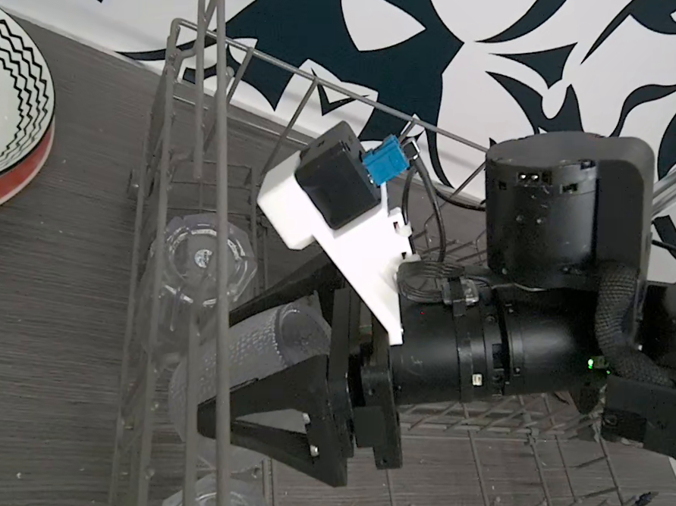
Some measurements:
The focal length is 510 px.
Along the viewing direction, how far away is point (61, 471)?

About 341 millimeters.

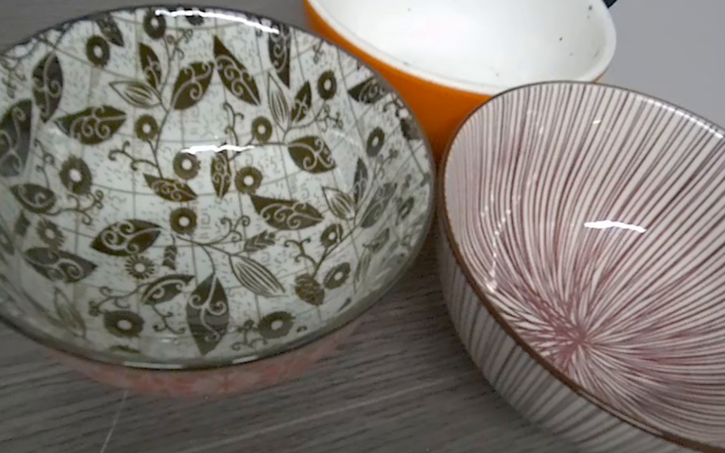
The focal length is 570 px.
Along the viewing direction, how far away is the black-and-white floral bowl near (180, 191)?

About 188 millimeters.

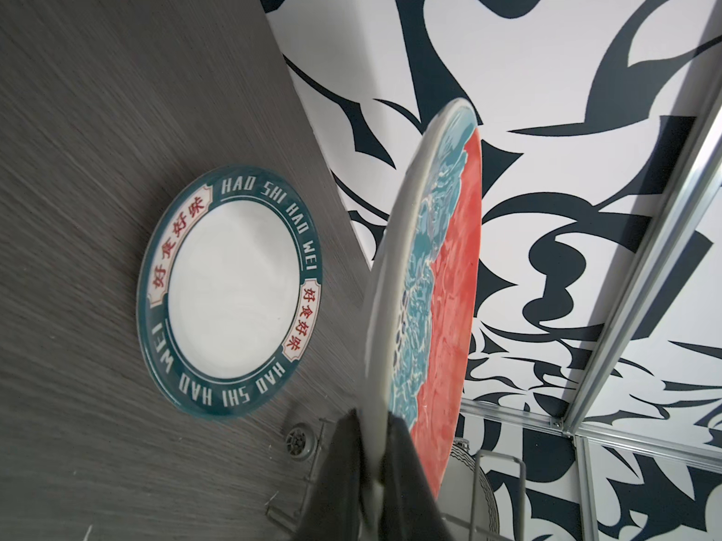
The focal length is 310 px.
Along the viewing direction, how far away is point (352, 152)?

About 414 millimeters.

